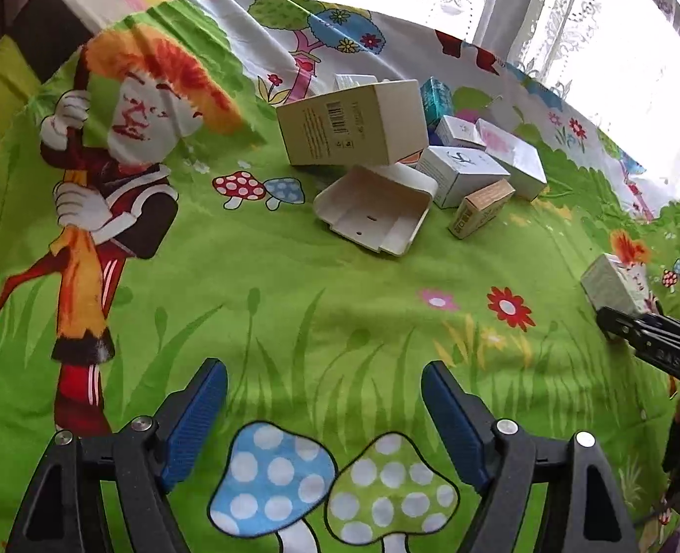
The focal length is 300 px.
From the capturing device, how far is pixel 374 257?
179 mm

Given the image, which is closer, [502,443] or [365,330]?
[502,443]

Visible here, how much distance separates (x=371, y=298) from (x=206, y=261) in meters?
0.090

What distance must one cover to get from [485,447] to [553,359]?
0.138 m

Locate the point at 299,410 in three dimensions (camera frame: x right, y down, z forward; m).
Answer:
(-0.016, 0.055, 0.116)

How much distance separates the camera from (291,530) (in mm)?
82

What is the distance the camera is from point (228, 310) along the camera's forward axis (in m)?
0.137

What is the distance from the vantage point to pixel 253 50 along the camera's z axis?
0.239 meters

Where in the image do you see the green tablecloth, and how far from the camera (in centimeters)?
(328, 294), 15.4 centimeters

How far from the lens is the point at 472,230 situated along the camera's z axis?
21.3cm

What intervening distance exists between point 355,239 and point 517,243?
0.154 m

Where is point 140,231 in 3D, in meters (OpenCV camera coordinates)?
(-0.109, -0.025, 0.139)

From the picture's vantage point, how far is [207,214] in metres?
0.172

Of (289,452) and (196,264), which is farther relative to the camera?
(196,264)

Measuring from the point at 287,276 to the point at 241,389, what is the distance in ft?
0.211

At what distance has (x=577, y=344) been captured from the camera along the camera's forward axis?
0.568ft

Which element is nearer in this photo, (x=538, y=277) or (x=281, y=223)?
(x=281, y=223)

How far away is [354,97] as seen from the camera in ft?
0.509
